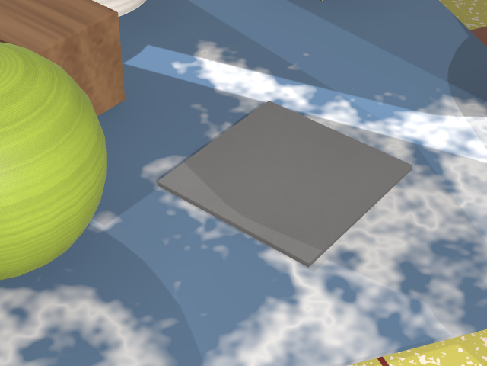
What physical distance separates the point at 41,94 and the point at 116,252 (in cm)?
6.9

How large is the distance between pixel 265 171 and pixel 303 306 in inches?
2.70

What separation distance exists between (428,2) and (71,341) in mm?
266

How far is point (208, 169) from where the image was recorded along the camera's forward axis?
1.172ft

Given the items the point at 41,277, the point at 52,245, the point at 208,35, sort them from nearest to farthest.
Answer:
1. the point at 52,245
2. the point at 41,277
3. the point at 208,35

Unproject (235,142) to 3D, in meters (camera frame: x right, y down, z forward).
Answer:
(-0.003, -0.016, 0.370)

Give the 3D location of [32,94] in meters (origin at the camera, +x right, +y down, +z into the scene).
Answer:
(-0.063, -0.026, 0.278)

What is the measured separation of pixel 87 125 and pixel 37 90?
0.064 ft

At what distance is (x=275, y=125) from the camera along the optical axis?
380 millimetres

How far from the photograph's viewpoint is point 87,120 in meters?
0.293

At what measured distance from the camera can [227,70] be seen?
41.5cm

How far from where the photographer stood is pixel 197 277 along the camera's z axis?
1.035 ft

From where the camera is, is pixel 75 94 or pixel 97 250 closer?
pixel 75 94

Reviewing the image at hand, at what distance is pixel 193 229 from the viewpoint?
33.4 cm

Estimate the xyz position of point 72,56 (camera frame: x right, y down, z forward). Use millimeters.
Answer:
(-65, -48, 359)

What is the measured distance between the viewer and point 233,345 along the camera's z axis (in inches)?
11.53

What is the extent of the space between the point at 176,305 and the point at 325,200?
0.238 ft

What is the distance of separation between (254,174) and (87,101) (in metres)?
0.081

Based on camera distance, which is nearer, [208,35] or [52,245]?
[52,245]

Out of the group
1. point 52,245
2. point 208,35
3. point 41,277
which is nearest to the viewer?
point 52,245

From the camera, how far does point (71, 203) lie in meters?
0.285

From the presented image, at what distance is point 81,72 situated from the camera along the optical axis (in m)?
0.366

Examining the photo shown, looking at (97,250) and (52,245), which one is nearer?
(52,245)
